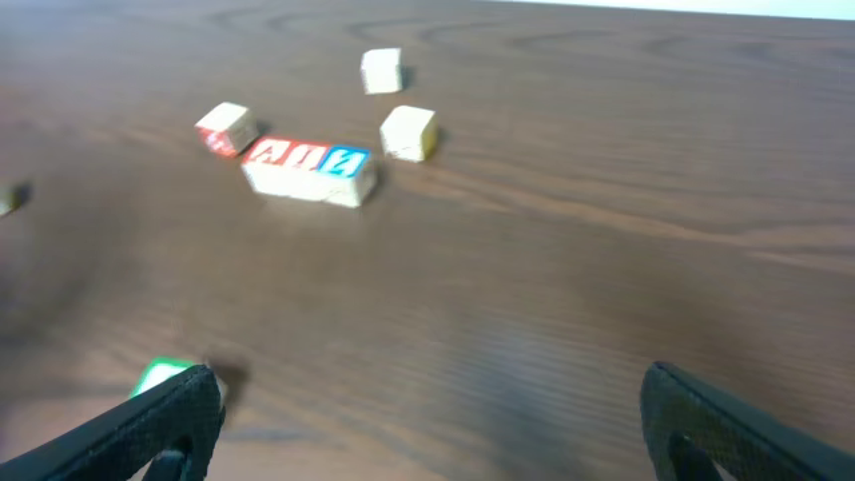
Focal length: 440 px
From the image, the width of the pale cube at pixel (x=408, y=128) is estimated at 0.045 metres.
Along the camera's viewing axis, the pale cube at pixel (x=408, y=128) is 0.330 metres out.
